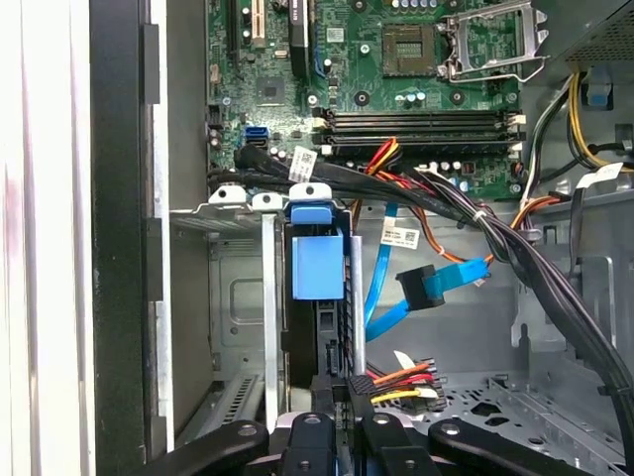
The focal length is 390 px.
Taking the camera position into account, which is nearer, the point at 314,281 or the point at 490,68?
the point at 314,281

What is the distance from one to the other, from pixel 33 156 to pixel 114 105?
23.3 centimetres

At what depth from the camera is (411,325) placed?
0.320 meters

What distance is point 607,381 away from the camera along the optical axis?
189 millimetres

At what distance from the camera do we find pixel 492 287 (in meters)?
0.320

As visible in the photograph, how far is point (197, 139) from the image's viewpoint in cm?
27.2

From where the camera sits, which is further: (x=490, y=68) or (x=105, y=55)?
(x=490, y=68)

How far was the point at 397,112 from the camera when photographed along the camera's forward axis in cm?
29.7

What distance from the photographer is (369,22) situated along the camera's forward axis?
30.8 cm

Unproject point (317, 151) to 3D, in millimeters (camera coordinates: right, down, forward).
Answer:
(2, -70, 303)

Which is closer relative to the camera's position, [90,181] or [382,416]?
[382,416]

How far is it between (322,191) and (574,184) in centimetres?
25.6

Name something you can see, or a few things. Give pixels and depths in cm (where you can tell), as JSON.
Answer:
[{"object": "disk", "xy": [317, 266], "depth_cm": 16.3}, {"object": "black cable loom", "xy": [535, 288]}, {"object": "white tag", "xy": [302, 160], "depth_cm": 22.8}]

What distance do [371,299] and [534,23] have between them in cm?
23.5

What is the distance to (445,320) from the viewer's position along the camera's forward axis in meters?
0.320

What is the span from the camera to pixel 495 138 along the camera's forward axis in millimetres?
297

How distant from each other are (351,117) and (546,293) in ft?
0.591

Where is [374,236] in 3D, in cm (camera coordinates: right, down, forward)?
(4.8, -0.5, 31.6)
